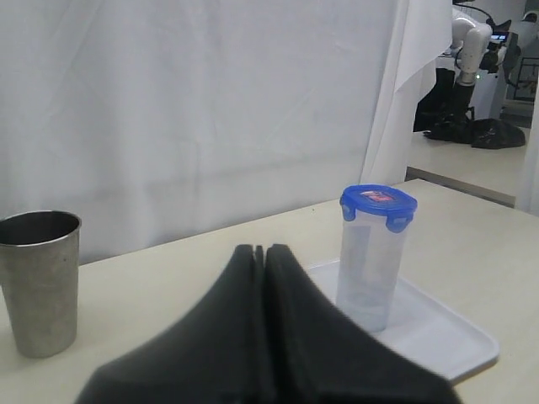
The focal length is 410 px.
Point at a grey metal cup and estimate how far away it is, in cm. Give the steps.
Position in the image: (42, 260)
Edge pixels: (40, 211), (40, 357)
Size in pixels = 357 - 211 = 146 px
Real size ≈ 16.0 cm
Distance = focal length · real size / size in pixels = 410 · 16.0 / 146 = 44.9 cm
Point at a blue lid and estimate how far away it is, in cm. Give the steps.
Position in the image: (373, 199)
Edge pixels: (341, 197), (413, 214)
Size in pixels = √((413 - 341)² + (214 - 197)²) = 74 px
Real size ≈ 8.2 cm
Distance = focal length · real size / size in pixels = 410 · 8.2 / 74 = 45.4 cm
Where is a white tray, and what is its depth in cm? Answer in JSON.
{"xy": [425, 332], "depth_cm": 52.5}
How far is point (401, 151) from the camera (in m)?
1.055
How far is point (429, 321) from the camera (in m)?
0.547
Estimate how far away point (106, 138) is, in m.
0.630
